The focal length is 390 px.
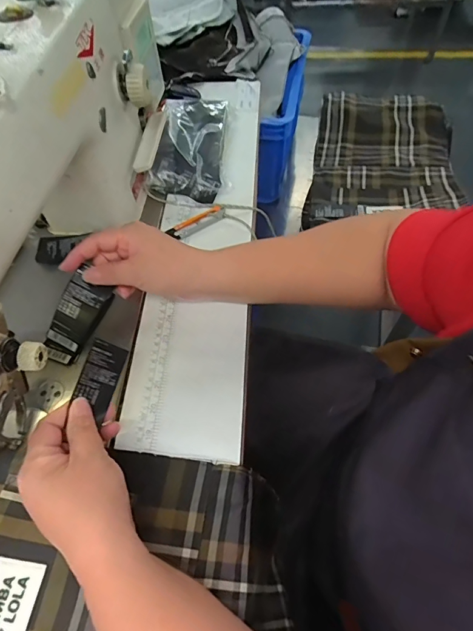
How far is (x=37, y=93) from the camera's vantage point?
0.298 meters

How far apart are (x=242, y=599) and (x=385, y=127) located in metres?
0.785

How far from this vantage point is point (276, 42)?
76.3cm

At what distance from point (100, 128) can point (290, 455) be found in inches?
17.37

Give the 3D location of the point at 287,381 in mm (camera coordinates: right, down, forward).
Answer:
(70, 91, 529)

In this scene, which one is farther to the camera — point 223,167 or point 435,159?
point 435,159

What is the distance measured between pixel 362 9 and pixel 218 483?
85.44 inches

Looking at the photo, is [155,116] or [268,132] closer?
[155,116]

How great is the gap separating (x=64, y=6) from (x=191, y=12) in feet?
1.398

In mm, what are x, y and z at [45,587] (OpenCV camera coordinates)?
(-149, 211, 300)

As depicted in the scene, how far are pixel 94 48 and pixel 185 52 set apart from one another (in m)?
0.325

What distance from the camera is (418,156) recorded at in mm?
714

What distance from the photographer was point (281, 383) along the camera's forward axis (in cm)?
52.9

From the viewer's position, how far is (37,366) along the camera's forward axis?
26.9 centimetres

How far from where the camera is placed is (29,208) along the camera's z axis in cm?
28.8

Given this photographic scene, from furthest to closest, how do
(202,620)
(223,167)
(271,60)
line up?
(271,60) → (223,167) → (202,620)

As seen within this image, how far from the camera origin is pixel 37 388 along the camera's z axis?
38.6 cm

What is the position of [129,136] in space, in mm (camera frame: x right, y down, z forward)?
(-132, -220, 476)

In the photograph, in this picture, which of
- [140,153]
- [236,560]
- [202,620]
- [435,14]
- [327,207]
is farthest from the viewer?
[435,14]

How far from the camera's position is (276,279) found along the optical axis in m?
0.389

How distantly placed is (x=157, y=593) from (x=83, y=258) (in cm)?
28.8

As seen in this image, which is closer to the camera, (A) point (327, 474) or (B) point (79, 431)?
(B) point (79, 431)

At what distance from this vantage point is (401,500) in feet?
0.870
